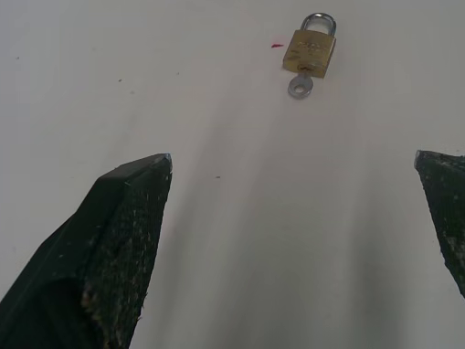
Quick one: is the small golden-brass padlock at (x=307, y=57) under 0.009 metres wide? no
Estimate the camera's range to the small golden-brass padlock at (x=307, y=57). about 0.185 metres
